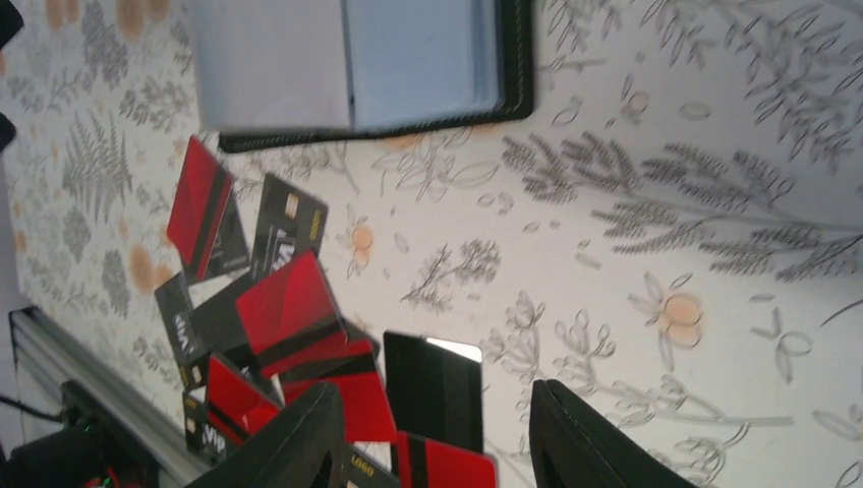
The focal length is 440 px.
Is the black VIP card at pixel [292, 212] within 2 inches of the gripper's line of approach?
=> no
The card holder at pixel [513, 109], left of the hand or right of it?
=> right
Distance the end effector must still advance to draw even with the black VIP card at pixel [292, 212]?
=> 5.9 inches
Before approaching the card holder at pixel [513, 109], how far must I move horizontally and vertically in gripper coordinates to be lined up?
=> right 1.0 inches; up 1.9 inches
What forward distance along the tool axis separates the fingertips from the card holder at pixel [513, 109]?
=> 3.6 inches
